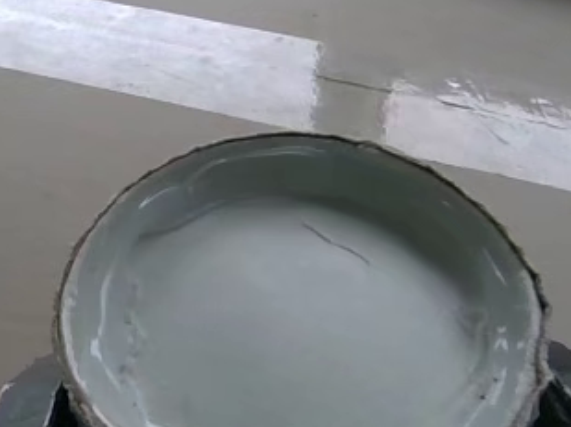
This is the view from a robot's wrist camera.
**Depth estimate for the surface at <263, 370>, please. [cm] Number only.**
7.4

**Tell me how far into the scene the surface at <157, 281> sits, measured from the camera. [cm] Number only.**
8.1

**Range to the surface at <466, 407> in cm? Number only.**
7.1

